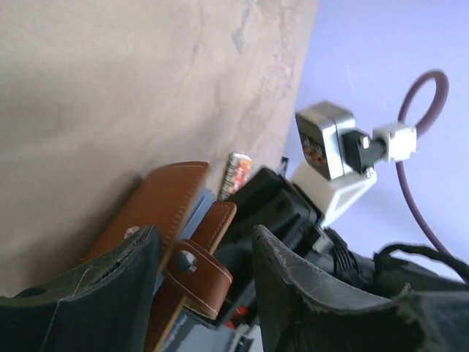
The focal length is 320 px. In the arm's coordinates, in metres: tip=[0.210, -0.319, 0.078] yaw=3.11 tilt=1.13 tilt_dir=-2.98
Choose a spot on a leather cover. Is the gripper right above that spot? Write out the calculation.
Leather cover: pixel (197, 290)
Where the gripper would land: (173, 220)
Offset right in the image ≈ -0.019 m, ignoring height (the point only appears right of the landing spot because of the viewpoint)
Offset up in the image ≈ -0.018 m
Image right, in the arm's axes = (cos(yaw), sin(yaw)) = (cos(3.11), sin(3.11)) = (-1.000, 0.032)
Image up, in the arm's axes = (-sin(yaw), cos(yaw)) = (-0.032, -1.000)
Move = offset right · image right + offset up · image up = -0.019 · (-1.000, 0.032) + (-0.018) · (-0.032, -1.000) = (0.020, 0.017) m
Target = tip + move = (0.210, -0.319) + (0.020, 0.017) = (0.230, -0.302) m
Distance to move = √(0.020² + 0.017²) = 0.026 m
Lined up (within 0.02 m)? 0.026 ≥ 0.02, so no
